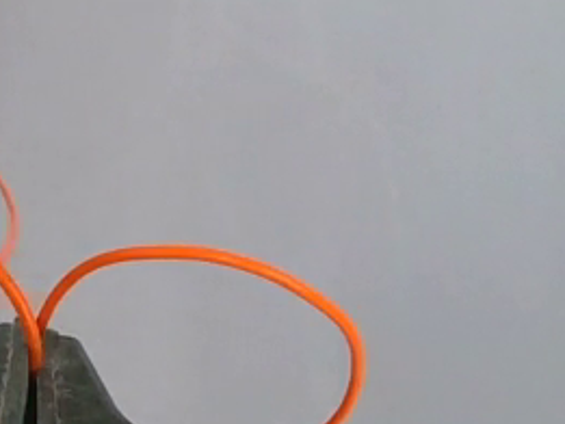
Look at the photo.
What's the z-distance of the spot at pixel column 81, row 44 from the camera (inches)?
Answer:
Roughly 21.6 in from the viewpoint.
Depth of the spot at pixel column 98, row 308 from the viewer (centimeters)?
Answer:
48.6 cm from the camera.
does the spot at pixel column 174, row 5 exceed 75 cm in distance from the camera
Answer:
No
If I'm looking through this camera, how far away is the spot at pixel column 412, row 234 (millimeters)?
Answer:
Roughly 334 mm from the viewpoint.
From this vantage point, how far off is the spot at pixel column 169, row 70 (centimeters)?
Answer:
I'd estimate 47.0 cm.
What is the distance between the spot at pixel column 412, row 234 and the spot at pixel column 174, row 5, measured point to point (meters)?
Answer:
Around 0.203 m, point to point.
